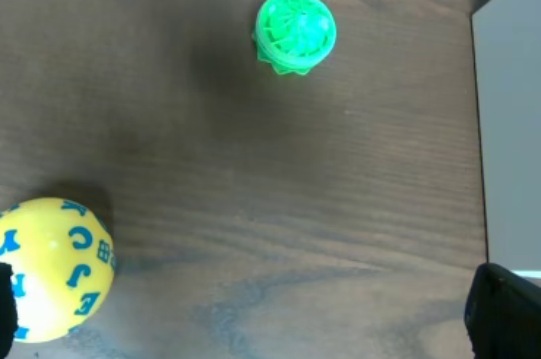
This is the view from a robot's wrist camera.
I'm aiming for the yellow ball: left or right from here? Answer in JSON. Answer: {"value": "left"}
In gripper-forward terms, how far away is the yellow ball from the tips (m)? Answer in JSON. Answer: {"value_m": 0.091}
